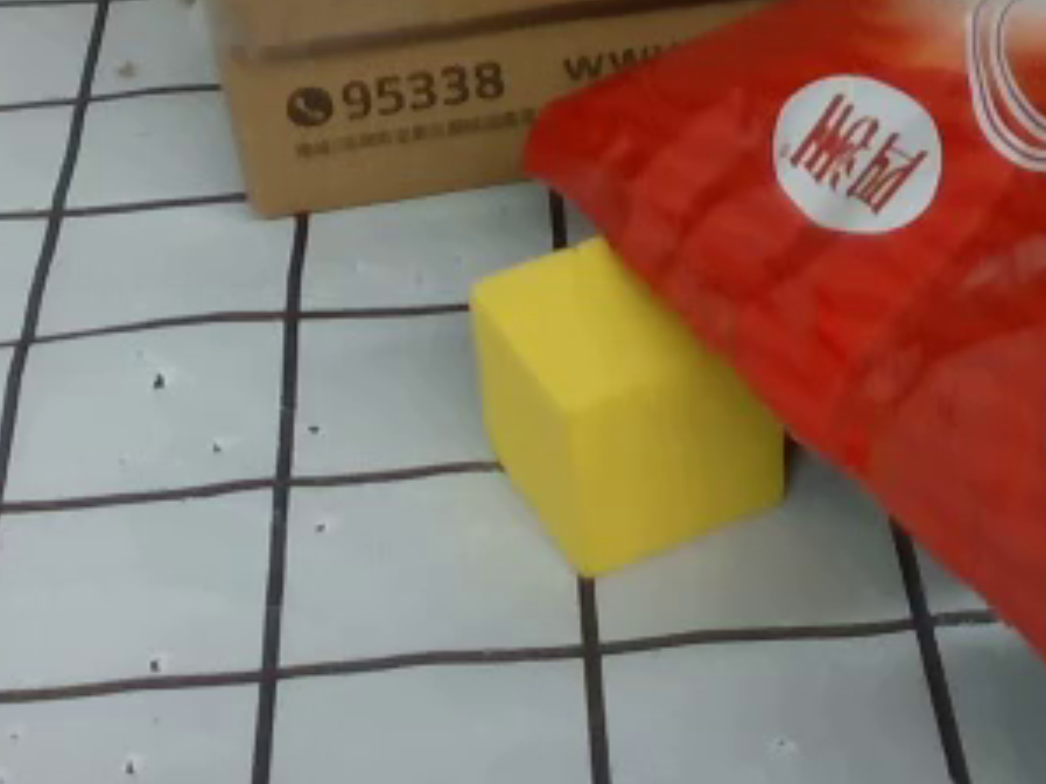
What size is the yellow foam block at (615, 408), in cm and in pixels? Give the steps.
Physical size ≈ 4.9 cm
Edges: (519, 268), (701, 533)
Size in the image = √((701 − 519)² + (533 − 268)²) = 321 px
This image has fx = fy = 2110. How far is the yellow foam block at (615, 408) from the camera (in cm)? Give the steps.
Distance = focal length × physical size / size in the image = 2110 × 4.9 / 321 = 32.2 cm
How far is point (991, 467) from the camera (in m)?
0.240
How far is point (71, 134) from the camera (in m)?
0.427
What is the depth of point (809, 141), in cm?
28.5
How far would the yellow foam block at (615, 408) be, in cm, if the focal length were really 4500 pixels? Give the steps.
Distance = focal length × physical size / size in the image = 4500 × 4.9 / 321 = 68.7 cm
